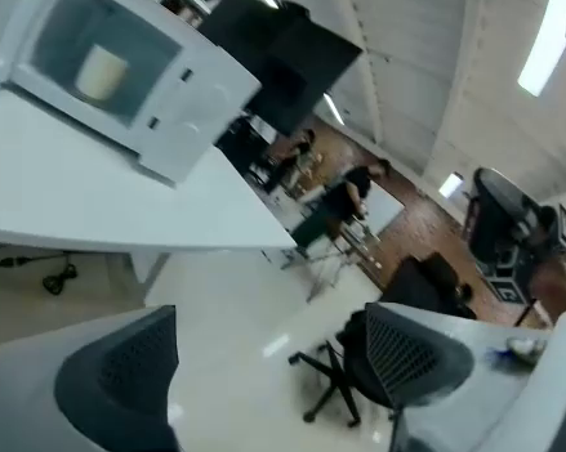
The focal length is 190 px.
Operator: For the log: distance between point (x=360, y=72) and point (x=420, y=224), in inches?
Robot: 143.0 in
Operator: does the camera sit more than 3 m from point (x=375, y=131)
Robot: yes
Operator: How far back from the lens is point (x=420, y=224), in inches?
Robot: 160.6 in
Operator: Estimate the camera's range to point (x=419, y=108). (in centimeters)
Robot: 239.6 cm
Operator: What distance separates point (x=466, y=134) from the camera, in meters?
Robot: 1.988 m
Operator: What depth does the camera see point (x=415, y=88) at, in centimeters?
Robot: 206.8 cm
